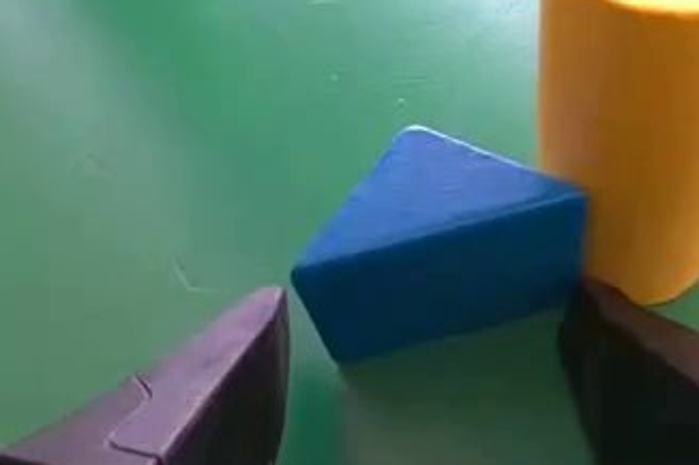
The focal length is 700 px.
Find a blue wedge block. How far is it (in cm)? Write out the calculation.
Position in the image: (434, 245)
Endpoints: (295, 267), (584, 192)
Apparent size = sqrt((584 - 295)^2 + (267 - 192)^2) = 299 px
True size: about 4.1 cm
Depth = focal length * true size / apparent size = 700 * 4.1 / 299 = 9.6 cm
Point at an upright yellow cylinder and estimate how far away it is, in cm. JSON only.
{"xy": [680, 63], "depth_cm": 7.1}
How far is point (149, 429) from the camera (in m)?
0.062
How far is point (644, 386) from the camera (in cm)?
8.0
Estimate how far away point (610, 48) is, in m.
0.073
